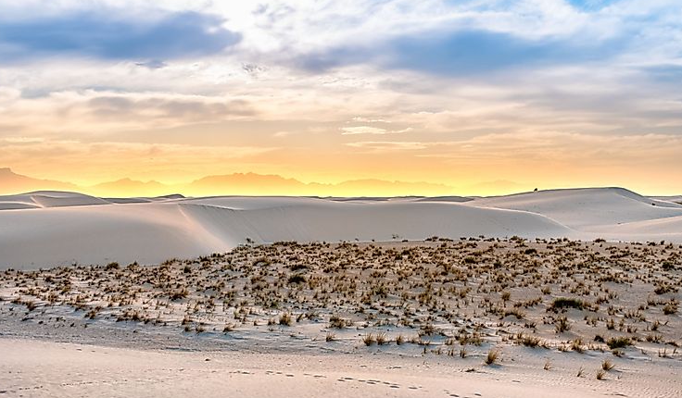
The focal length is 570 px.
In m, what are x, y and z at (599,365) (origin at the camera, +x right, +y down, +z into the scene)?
(4.60, 2.95, 10.08)

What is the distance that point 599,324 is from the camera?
14.0 meters

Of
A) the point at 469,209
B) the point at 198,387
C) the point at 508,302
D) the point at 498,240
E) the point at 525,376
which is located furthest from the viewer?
the point at 469,209

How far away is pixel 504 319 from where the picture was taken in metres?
14.2

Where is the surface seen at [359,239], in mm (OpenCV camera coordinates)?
(1413, 3156, 44255)

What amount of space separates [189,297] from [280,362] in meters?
7.74

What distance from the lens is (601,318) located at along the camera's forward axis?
1464 cm

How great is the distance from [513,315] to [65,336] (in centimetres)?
1056

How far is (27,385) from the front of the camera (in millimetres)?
7028

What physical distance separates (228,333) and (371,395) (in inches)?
211

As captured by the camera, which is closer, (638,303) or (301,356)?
(301,356)

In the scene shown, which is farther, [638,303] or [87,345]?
[638,303]

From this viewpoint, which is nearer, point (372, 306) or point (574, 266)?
point (372, 306)

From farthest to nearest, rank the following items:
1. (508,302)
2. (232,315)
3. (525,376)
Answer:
(508,302), (232,315), (525,376)

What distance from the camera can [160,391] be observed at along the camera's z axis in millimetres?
7016

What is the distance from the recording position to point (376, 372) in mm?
8847

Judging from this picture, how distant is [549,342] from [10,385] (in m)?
9.73

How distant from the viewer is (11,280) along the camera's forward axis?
19.4 m

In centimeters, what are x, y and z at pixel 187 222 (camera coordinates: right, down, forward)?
(-1001, 155, 3691)

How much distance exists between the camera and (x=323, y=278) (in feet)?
66.2

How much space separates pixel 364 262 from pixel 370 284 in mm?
5345

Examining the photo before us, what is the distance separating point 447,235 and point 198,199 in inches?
1446

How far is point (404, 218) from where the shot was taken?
50.0 meters
